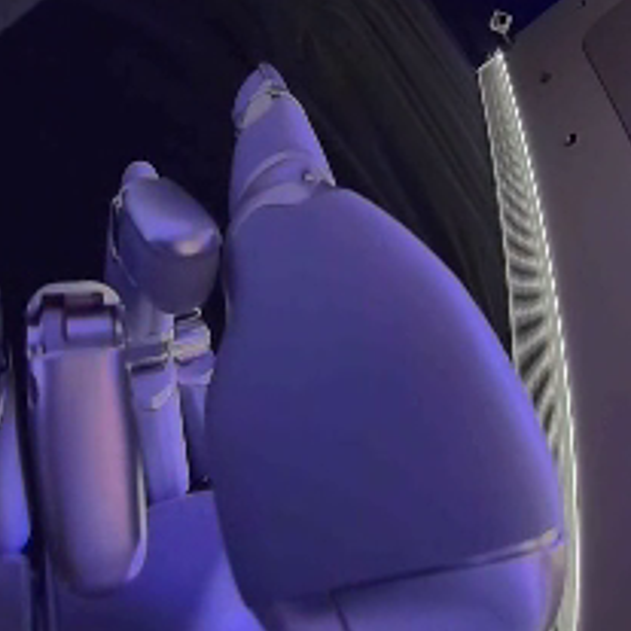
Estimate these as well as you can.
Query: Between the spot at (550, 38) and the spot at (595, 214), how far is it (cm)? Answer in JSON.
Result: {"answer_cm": 130}
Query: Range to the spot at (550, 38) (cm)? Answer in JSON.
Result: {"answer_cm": 218}
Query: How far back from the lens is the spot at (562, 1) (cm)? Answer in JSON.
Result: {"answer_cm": 221}
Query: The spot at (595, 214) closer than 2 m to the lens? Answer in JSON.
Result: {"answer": true}
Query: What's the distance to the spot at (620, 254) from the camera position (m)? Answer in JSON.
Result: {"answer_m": 1.36}
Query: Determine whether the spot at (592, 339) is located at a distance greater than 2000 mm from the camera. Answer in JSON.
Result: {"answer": false}
